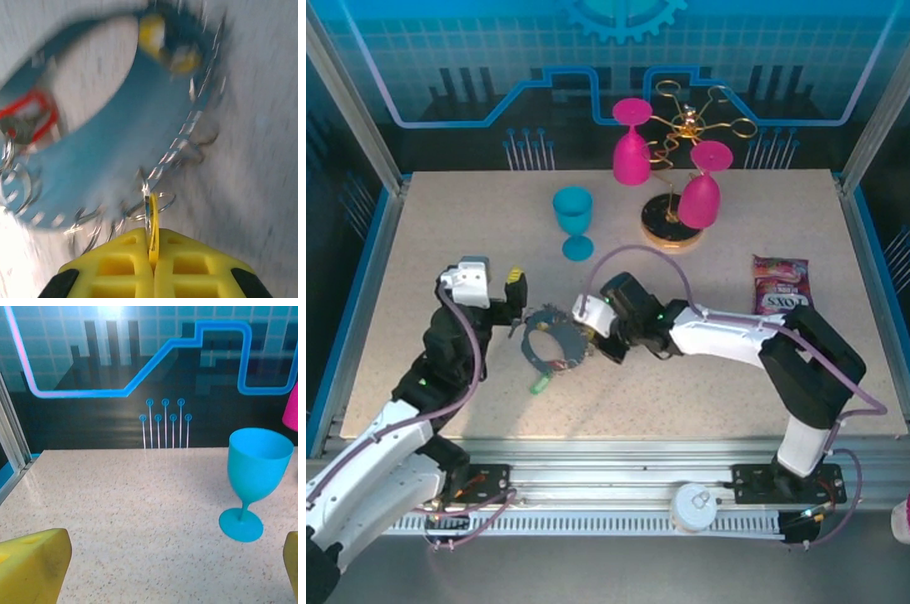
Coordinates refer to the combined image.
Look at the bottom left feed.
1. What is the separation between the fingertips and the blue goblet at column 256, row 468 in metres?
0.235 m
